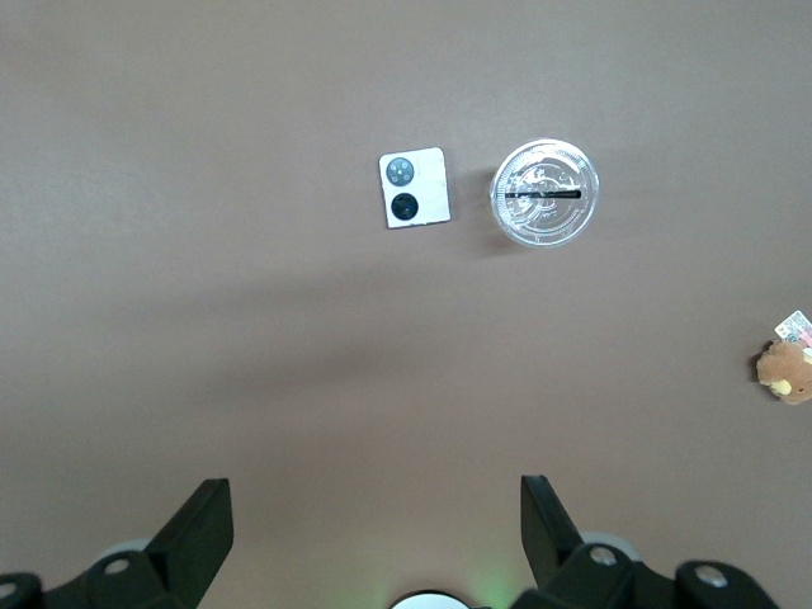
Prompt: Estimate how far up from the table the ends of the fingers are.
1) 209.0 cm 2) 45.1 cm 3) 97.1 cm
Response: 2) 45.1 cm

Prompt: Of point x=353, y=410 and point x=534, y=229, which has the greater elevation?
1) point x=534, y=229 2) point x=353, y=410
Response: 1) point x=534, y=229

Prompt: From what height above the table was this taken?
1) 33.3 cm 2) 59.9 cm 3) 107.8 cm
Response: 2) 59.9 cm

